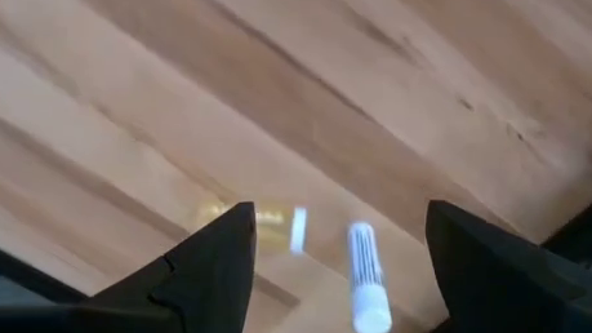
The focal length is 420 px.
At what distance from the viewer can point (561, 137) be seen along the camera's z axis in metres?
0.226

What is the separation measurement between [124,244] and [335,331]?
0.159 meters

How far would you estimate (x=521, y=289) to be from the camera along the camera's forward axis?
0.068 meters

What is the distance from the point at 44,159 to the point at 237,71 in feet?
0.431

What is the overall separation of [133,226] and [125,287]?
221 millimetres

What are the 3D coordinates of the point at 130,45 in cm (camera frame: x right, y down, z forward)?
(-8.5, -6.3, 21.6)

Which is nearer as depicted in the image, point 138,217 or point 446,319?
point 138,217

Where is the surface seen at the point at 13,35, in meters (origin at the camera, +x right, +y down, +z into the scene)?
(-0.147, -0.068, 0.217)

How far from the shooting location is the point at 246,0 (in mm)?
202

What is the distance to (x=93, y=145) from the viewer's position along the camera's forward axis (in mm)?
245

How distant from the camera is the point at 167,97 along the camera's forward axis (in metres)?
0.228

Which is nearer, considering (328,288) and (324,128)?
(324,128)

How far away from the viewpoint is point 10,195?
265mm

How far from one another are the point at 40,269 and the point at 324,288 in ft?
0.640

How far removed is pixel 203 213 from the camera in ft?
0.863

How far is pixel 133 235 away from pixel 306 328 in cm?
13.7

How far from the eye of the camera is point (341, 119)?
0.228 m

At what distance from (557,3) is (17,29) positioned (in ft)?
0.891

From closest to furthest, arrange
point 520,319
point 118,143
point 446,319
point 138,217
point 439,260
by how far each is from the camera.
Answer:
point 520,319, point 439,260, point 118,143, point 138,217, point 446,319

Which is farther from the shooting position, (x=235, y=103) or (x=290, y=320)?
(x=290, y=320)

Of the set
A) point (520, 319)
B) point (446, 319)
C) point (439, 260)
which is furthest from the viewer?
point (446, 319)

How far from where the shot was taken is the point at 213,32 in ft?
0.689

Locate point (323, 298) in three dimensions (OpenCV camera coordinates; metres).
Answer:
(0.019, 0.091, 0.292)
